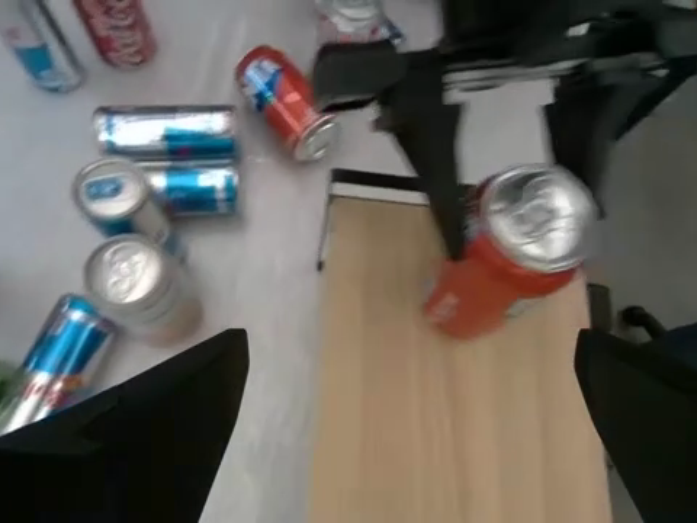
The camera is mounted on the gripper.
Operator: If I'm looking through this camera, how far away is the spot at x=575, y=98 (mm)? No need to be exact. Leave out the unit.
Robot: 228
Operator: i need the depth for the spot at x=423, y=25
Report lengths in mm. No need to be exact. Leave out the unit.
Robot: 622
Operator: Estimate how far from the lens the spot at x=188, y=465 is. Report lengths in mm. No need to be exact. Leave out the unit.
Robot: 81
